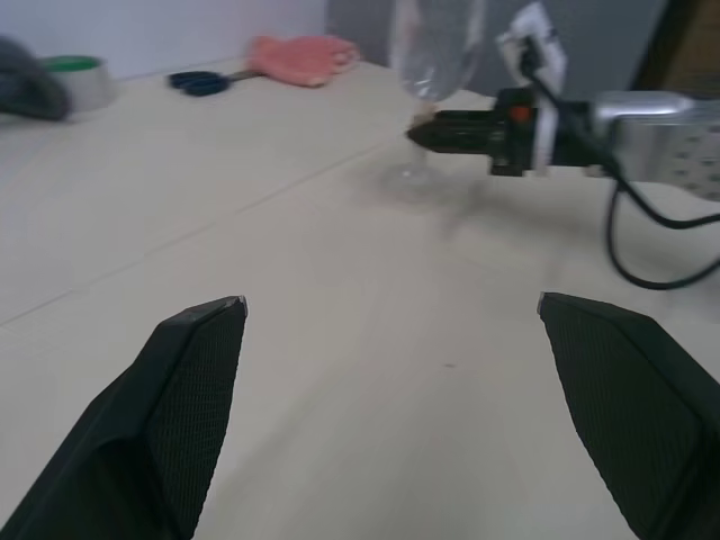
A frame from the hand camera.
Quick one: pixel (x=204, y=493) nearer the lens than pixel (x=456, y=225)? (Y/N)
Y

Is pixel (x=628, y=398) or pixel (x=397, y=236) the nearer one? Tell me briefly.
It looks like pixel (x=628, y=398) is nearer.

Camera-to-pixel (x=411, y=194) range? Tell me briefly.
Estimated at 429 millimeters.

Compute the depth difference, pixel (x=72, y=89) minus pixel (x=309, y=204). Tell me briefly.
About 120 millimeters.

